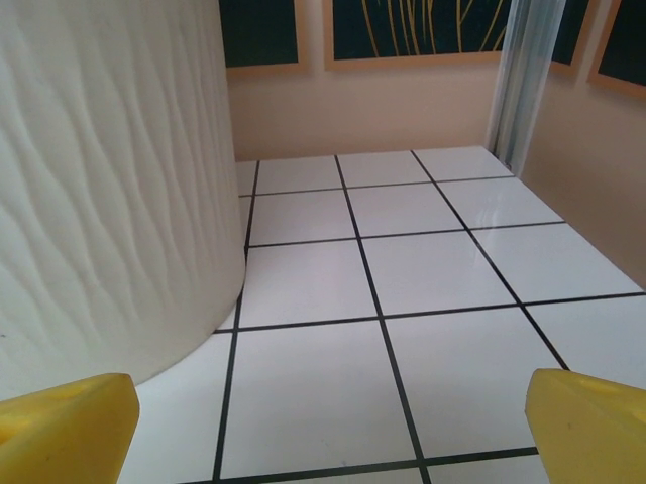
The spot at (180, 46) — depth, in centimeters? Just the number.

18.1

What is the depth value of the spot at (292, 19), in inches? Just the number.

17.6

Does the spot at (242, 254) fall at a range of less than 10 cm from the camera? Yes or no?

No

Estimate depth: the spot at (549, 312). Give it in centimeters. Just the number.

27.4

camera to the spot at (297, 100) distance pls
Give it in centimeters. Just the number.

49.7

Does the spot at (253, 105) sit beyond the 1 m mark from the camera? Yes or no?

No

